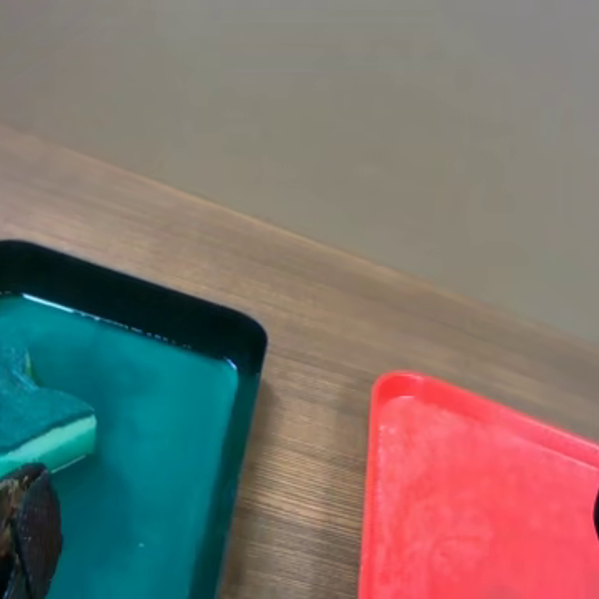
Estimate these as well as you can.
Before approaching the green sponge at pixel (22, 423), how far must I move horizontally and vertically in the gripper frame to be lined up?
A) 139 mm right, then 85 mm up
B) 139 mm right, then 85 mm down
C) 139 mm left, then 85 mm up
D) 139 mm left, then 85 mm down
D

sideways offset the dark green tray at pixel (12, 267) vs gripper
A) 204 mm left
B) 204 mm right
A

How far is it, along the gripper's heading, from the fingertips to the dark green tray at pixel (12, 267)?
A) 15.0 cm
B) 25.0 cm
B

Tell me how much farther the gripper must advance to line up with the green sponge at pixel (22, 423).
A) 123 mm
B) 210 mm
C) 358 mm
A

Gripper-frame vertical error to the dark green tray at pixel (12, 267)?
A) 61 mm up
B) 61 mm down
B

